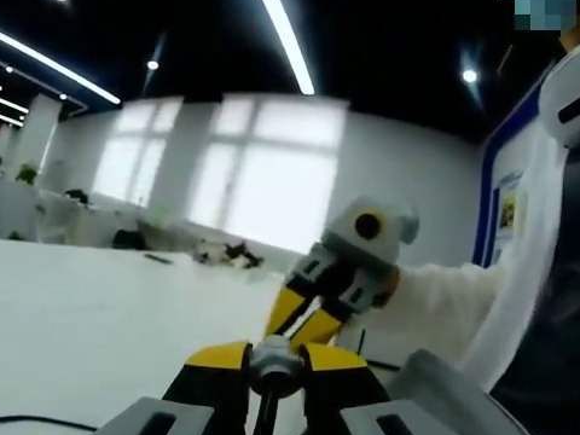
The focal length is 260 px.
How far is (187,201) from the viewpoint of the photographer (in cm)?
297.8

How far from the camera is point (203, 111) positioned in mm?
3116

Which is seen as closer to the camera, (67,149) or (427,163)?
(427,163)

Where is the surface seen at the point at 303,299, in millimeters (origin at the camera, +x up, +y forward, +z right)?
(-65, 197, 12)

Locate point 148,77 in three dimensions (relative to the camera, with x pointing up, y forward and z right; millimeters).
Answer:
(2223, 3124, -2165)

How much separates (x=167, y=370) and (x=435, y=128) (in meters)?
3.102

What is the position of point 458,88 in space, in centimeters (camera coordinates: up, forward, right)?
(138.5, 204.9, 181.8)

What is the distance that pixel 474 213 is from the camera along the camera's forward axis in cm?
224.0

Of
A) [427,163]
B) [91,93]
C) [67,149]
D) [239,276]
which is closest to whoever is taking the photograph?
[239,276]

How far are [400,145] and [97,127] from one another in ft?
16.439

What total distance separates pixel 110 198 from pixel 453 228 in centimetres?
460.6

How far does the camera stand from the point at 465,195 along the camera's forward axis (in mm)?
2290

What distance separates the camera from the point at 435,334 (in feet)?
0.954

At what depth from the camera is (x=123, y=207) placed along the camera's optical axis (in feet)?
10.395

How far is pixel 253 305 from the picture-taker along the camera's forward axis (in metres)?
1.025

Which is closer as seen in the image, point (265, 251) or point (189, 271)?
point (189, 271)

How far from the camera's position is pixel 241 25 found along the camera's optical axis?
6.906ft

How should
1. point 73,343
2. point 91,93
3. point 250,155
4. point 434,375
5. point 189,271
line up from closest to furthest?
point 434,375 → point 73,343 → point 189,271 → point 250,155 → point 91,93

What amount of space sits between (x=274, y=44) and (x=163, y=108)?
2.001 metres

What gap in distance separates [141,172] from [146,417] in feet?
12.611

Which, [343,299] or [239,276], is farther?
[239,276]

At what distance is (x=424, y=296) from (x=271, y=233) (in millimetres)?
2460

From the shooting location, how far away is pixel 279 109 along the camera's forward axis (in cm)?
288.7
